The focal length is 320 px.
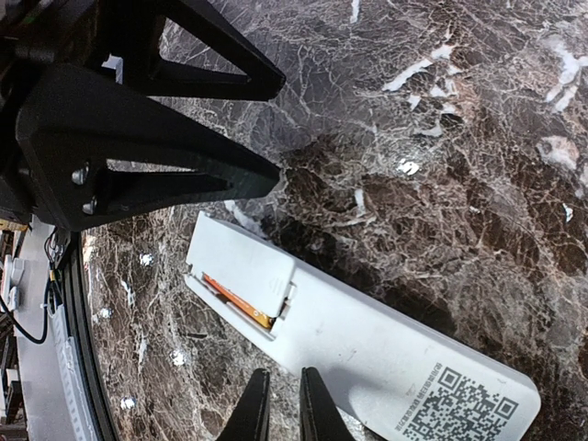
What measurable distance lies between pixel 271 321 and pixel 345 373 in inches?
1.37

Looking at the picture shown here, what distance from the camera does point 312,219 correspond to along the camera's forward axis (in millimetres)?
136

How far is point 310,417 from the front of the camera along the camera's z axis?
0.212 feet

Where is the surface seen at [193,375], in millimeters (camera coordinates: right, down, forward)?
(-52, 87, 158)

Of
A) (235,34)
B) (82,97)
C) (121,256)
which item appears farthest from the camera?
(121,256)

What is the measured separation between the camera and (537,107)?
3.43 inches

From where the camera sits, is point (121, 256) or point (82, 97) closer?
point (82, 97)

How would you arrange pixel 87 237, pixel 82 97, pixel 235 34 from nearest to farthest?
pixel 82 97 → pixel 235 34 → pixel 87 237

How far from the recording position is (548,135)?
0.275 feet

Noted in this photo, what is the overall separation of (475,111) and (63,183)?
14.3cm

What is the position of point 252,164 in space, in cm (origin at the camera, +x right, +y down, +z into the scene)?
(-1.0, -1.7, 9.5)

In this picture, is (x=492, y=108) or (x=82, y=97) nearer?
(x=82, y=97)

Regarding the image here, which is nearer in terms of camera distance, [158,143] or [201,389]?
[158,143]

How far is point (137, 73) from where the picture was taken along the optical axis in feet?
0.396

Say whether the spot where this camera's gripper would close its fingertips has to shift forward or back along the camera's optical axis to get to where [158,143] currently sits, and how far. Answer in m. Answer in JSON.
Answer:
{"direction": "back", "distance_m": 0.021}

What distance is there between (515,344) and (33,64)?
0.533ft

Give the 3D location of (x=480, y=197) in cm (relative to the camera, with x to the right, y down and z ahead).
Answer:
(6.9, -0.8, 9.7)

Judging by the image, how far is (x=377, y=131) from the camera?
0.415ft

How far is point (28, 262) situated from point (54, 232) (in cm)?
28.9

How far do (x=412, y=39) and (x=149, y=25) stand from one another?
117mm

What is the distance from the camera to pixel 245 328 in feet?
0.383

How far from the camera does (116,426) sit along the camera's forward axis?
7.80 inches

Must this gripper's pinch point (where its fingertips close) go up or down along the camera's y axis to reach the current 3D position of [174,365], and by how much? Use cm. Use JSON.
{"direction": "down", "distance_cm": 3.5}

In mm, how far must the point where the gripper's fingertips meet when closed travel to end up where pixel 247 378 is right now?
52

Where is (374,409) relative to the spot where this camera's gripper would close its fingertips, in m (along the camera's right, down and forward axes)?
(0.027, 0.005, -0.012)

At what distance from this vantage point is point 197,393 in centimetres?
15.2

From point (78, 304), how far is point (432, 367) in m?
0.335
